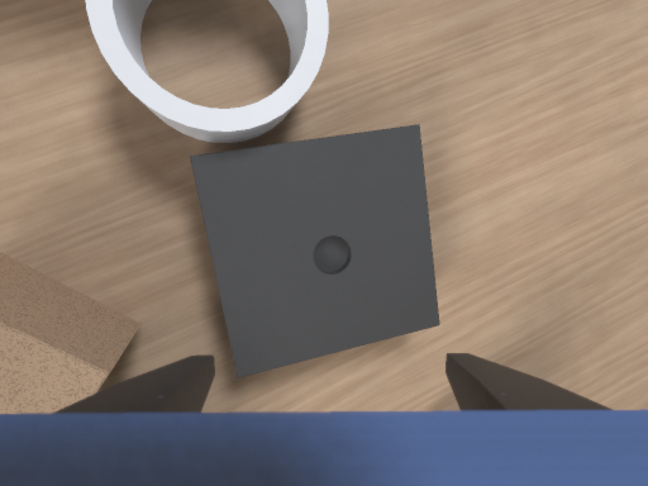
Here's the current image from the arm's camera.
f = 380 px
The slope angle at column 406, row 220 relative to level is 0 deg.
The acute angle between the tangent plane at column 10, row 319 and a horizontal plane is 89 deg.
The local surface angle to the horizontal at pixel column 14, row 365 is 0 deg.
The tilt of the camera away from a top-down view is 16 deg.
